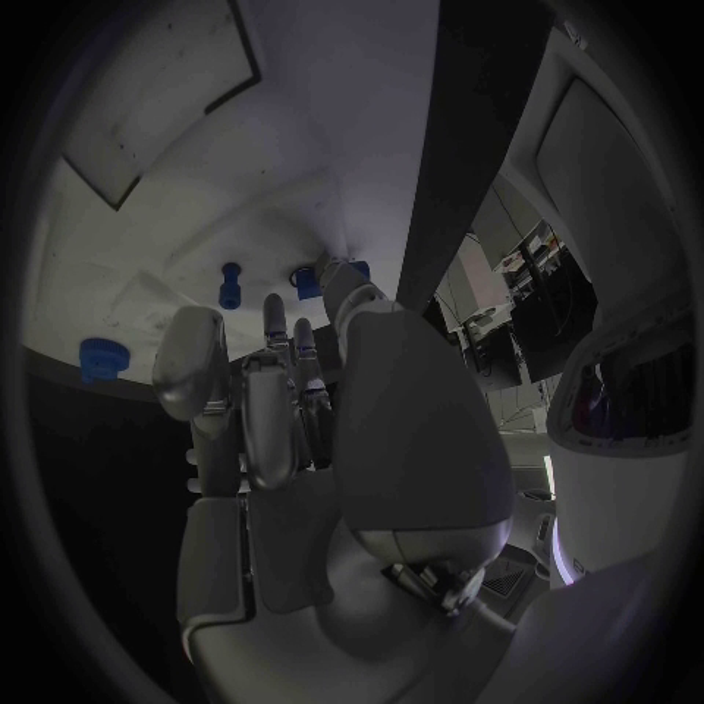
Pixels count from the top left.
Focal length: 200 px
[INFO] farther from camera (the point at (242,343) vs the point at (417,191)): the point at (242,343)
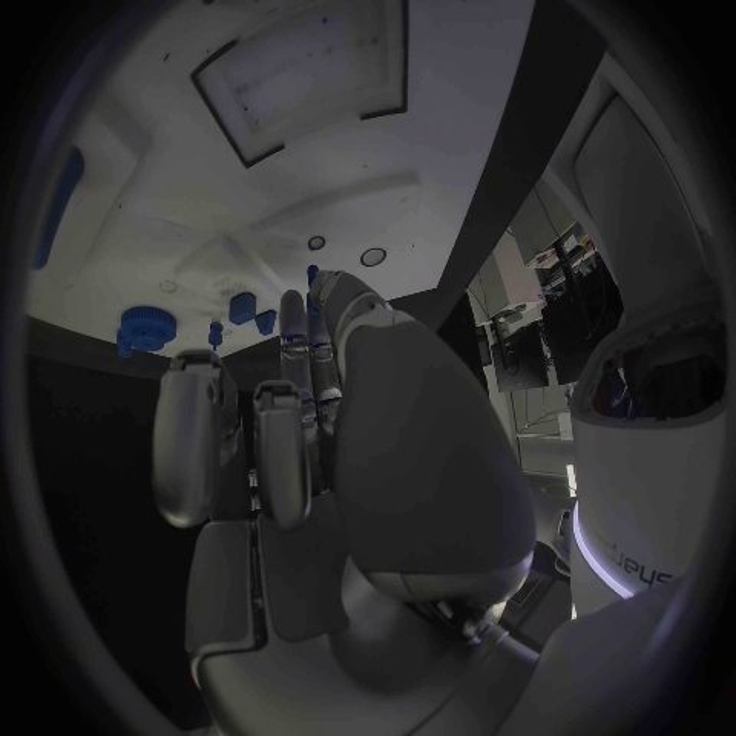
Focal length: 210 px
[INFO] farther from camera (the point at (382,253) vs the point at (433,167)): the point at (382,253)
